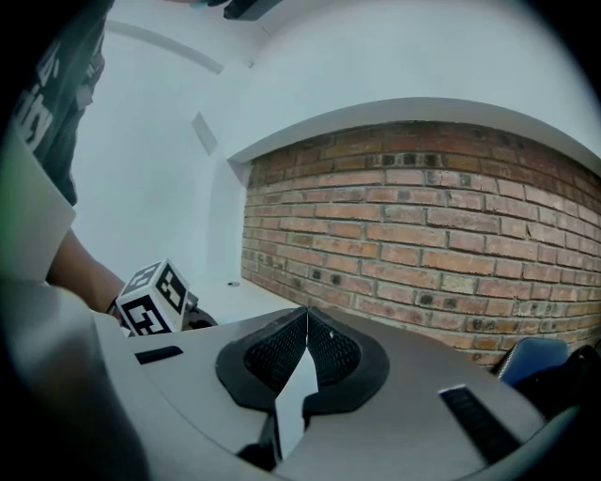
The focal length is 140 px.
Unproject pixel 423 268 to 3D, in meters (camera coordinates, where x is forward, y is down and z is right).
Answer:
(0.325, 0.081, 0.337)

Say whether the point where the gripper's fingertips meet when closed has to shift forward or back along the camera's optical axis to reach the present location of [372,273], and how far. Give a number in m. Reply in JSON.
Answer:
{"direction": "forward", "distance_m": 0.302}

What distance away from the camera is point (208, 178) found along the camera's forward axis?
0.667 meters

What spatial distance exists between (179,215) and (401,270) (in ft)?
3.116

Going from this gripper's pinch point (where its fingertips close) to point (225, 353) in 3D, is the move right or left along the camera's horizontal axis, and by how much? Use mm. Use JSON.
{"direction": "left", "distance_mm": 30}

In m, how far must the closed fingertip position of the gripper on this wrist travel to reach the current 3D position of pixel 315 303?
0.458

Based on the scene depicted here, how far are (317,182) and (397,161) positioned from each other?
0.287m

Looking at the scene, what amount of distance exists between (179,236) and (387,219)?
89.3 centimetres

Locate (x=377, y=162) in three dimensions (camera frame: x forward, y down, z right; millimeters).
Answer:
(396, -246, 239)

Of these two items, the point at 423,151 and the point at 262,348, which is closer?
the point at 262,348

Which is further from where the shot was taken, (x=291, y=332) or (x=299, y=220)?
(x=299, y=220)

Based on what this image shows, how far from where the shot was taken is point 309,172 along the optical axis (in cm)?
54.2

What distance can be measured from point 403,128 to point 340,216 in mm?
377

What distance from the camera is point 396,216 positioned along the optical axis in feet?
1.218

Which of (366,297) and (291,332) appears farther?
(366,297)

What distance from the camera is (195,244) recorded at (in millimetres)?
637

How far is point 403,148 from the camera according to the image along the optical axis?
34.7 cm

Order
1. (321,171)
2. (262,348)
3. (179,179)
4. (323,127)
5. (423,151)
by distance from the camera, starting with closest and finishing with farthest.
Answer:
(262,348), (423,151), (323,127), (321,171), (179,179)

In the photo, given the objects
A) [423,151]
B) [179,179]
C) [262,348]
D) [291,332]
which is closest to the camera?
[262,348]

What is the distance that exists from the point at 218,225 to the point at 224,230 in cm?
4.5

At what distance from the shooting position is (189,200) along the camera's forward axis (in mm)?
600

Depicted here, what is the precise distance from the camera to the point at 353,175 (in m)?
0.443

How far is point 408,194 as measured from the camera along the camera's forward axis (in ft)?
1.152

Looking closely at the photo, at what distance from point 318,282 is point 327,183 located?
0.366 metres

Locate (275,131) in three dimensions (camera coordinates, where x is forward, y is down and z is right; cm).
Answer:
(45.1, -40.0, -10.5)

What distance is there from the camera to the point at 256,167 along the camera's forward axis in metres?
0.741

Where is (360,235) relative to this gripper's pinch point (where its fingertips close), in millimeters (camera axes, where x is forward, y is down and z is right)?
(327, -66, 186)
